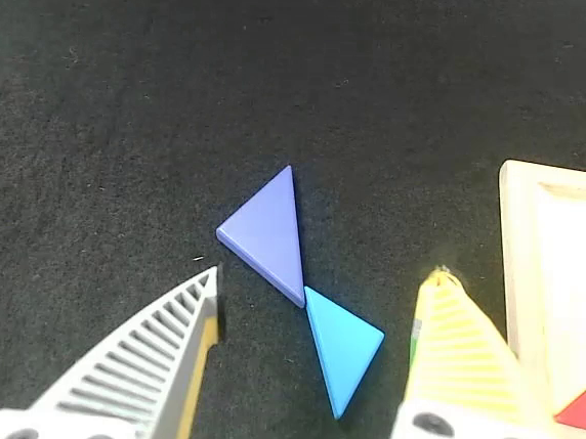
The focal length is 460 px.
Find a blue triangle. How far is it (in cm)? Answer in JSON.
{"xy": [342, 342], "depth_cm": 17.3}
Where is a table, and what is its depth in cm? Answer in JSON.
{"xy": [85, 81], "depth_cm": 25.2}
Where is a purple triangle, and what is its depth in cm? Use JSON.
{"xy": [267, 235], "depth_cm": 19.3}
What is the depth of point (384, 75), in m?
0.25
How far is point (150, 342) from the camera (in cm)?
10.0
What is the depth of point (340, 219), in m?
0.21
